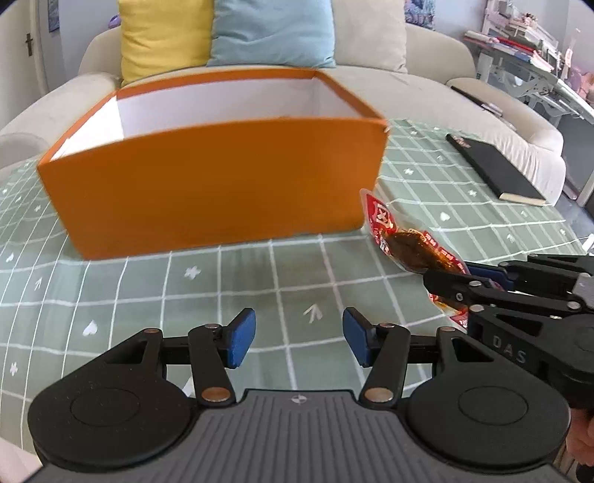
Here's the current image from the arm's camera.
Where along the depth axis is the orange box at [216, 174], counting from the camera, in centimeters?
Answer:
Roughly 19 cm from the viewpoint.
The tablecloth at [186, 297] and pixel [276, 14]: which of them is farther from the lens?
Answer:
pixel [276, 14]
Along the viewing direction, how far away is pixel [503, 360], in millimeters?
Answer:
61 mm or so.
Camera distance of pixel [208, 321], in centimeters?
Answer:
Somewhere near 19 cm.
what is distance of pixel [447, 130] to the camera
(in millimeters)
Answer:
Roughly 533 mm.
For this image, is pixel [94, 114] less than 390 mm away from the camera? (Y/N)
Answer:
Y
